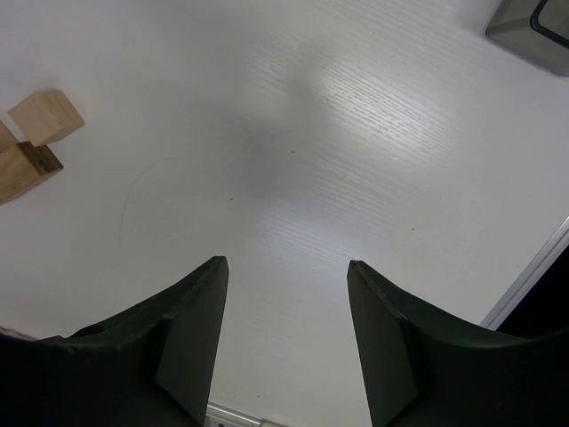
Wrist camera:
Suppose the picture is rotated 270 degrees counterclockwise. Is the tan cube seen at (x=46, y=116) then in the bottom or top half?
Top.
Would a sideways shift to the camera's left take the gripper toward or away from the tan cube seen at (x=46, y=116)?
Toward.
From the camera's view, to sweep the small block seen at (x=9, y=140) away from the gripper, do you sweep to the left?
Yes.
